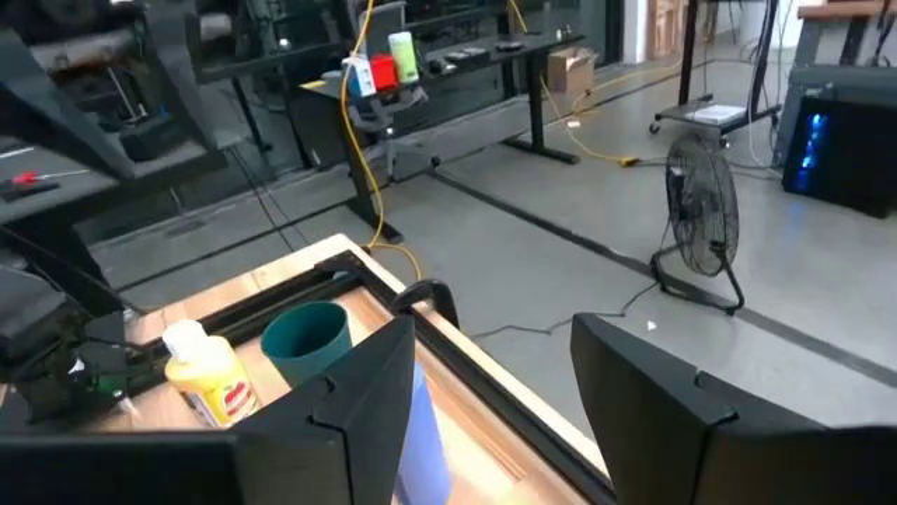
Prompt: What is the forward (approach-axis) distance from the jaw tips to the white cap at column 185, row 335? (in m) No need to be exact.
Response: about 0.21 m

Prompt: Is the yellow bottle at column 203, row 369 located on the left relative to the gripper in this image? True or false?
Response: true

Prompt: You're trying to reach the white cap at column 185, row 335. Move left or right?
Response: left

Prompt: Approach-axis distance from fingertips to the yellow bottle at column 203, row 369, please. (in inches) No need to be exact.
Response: about 8 in

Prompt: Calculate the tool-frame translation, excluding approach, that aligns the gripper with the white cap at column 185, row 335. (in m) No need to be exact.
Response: left 0.22 m, down 0.13 m

